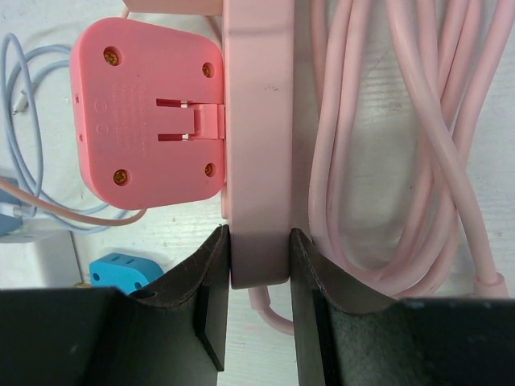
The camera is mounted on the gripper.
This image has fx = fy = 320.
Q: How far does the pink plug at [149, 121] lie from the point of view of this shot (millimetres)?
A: 116 mm
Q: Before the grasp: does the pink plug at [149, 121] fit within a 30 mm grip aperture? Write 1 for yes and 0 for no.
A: 0
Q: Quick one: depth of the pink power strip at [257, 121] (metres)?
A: 0.128 m
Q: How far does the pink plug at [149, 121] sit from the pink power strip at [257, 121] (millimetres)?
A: 42 mm
